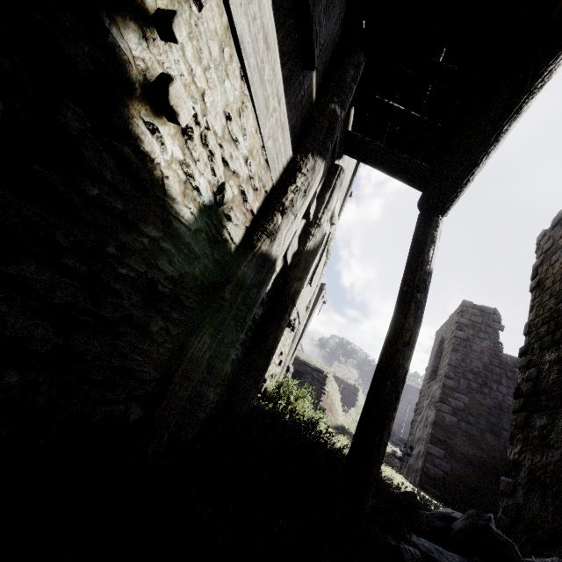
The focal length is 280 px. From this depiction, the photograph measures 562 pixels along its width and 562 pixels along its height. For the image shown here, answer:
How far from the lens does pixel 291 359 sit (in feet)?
34.2

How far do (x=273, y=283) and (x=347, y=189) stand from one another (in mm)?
5351

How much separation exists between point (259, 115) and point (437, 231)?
12.6 feet

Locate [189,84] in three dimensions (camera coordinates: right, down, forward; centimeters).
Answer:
(-48, -102, 146)

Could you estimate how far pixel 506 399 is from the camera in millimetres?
14016

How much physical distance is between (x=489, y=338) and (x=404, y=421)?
32967 mm

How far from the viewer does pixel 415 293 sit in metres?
4.32

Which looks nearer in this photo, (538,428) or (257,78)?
(257,78)

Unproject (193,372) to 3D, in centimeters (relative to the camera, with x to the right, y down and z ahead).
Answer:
(-70, 74, 226)

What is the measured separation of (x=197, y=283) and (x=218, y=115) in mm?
1155

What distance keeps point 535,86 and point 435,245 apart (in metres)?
2.29

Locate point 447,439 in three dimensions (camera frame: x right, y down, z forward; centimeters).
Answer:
(814, 775, 1374)

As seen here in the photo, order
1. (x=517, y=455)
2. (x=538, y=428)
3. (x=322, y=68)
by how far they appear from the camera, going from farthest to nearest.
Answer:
1. (x=517, y=455)
2. (x=538, y=428)
3. (x=322, y=68)

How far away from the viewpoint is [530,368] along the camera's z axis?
7.98 metres

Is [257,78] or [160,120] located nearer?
[160,120]

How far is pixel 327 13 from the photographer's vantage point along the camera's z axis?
2.49 metres

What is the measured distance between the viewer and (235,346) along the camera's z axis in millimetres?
2594

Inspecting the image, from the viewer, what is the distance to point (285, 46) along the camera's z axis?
2.14 metres

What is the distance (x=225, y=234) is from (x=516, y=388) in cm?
1012

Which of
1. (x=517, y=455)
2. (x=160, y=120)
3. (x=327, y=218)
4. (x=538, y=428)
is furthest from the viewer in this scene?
(x=517, y=455)

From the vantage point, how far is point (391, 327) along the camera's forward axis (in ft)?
14.2

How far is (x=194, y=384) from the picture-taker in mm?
2246

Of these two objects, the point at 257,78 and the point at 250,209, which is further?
the point at 250,209
